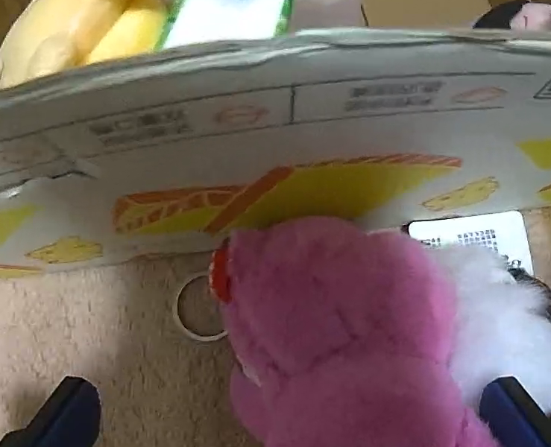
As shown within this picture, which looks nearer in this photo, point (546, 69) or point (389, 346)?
point (546, 69)

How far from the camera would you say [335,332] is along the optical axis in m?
0.104

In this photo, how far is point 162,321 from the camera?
156 millimetres

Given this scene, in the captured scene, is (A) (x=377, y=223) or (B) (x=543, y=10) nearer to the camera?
(B) (x=543, y=10)

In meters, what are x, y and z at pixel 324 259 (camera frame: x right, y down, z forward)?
(0.012, 0.009, 0.112)

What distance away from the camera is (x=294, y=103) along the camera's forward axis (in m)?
0.072

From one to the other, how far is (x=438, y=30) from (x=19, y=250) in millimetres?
128

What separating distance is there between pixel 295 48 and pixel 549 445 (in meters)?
0.084

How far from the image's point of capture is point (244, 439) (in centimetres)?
14.0

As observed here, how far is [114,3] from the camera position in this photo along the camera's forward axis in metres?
0.101

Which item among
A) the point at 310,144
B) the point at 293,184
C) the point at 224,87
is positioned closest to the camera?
the point at 224,87

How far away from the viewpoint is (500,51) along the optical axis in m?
0.061

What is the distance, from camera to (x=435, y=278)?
10.9cm

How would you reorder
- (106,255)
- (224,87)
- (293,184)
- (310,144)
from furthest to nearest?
(106,255) > (293,184) > (310,144) > (224,87)

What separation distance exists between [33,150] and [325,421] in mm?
77

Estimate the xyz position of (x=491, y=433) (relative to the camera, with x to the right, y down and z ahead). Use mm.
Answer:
(51, 49, 91)

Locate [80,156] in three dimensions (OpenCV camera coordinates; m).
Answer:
(-0.035, -0.012, 0.077)

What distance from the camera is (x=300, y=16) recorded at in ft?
0.476

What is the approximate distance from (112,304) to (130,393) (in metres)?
0.033

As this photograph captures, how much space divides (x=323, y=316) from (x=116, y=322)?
0.086 m

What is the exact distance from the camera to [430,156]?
0.102 meters

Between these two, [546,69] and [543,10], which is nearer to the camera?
[546,69]

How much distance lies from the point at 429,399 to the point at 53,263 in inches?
4.98
